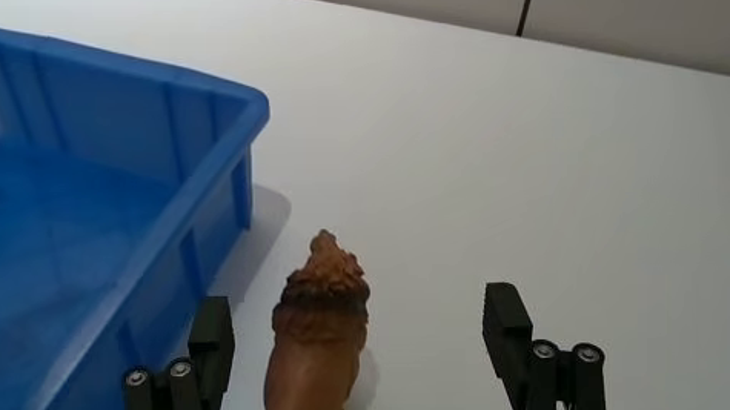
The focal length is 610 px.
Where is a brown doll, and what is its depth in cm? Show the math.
Pixel: (320, 312)
Endpoints: (275, 340), (359, 358)
Apparent span = √((359 − 275)² + (358 − 340)²) = 86 px
Actual span ≈ 3.0 cm
Distance = focal length × actual span / apparent span = 610 × 3.0 / 86 = 21.3 cm
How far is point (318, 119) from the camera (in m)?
0.385
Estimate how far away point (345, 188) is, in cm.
33.7
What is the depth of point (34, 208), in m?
0.307
